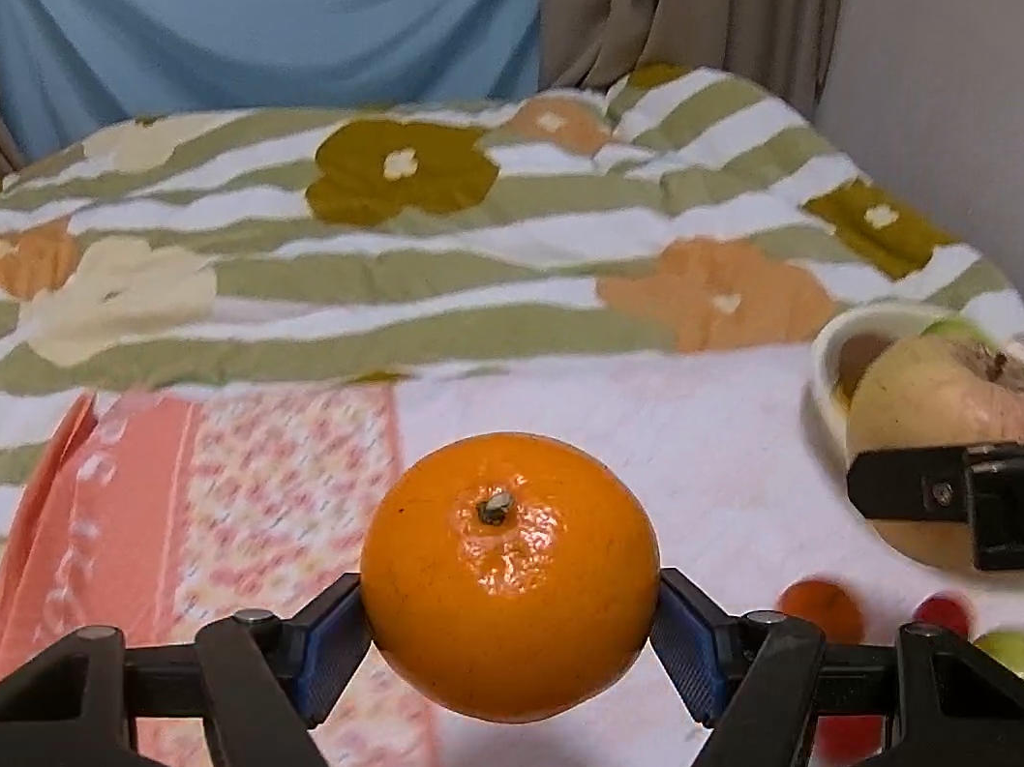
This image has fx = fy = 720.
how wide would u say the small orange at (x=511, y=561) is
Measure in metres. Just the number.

0.058

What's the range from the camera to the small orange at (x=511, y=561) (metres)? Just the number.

0.126

